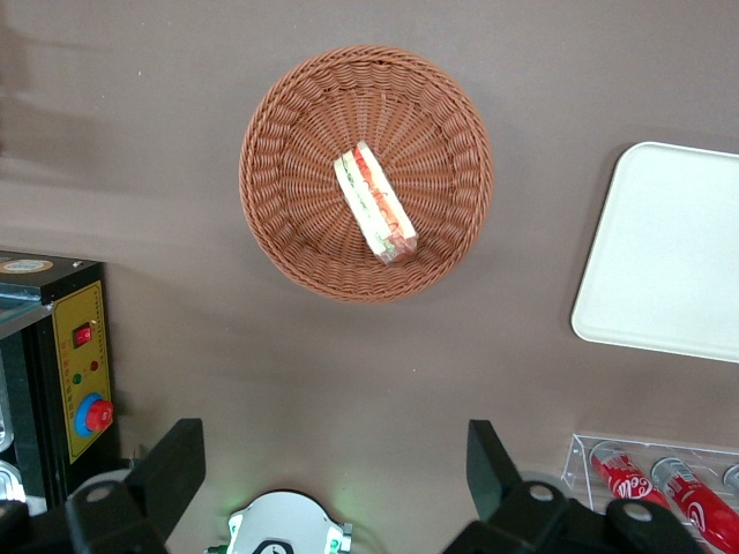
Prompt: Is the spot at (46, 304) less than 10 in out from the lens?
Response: No.

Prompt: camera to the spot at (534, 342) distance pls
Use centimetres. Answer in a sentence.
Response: From the viewpoint of this photo, the spot at (534, 342) is 63.1 cm away.

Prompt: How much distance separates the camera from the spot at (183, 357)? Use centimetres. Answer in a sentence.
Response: The depth of the spot at (183, 357) is 65.8 cm.

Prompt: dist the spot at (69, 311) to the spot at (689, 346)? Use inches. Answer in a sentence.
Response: Taking depth into account, the spot at (69, 311) and the spot at (689, 346) are 32.3 in apart.

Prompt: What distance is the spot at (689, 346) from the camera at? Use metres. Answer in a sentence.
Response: The spot at (689, 346) has a depth from the camera of 0.621 m.

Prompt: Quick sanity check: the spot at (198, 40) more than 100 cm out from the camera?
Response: No.

